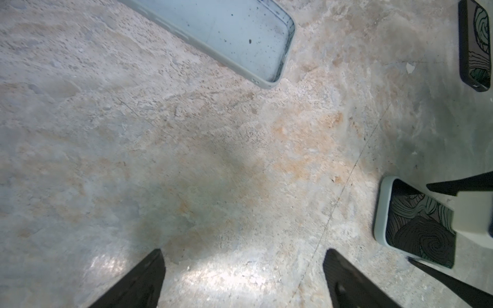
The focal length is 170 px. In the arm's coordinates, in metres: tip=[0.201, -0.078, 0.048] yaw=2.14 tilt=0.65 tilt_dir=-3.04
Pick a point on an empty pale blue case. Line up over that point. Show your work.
Empty pale blue case: pixel (234, 35)
Spot straight below the gripper: (222, 234)
Error right in the picture ≈ 0.009 m
Error up in the picture ≈ 0.158 m
Picture right, in the arm's axes = (cos(yaw), sin(yaw)) = (cos(2.14), sin(2.14)) = (-0.539, 0.842)
Picture up, in the arm's axes = (-sin(yaw), cos(yaw)) = (-0.842, -0.539)
Move = error right * picture right + error up * picture up = 0.009 * (-0.539, 0.842) + 0.158 * (-0.842, -0.539) = (-0.138, -0.078) m
New position = tip + move = (0.201, -0.078) + (-0.138, -0.078) = (0.063, -0.156) m
Length of the move = sqrt((-0.138)^2 + (-0.078)^2) = 0.159 m
Lined up before moving (within 0.02 m)? 0.159 >= 0.02, so no
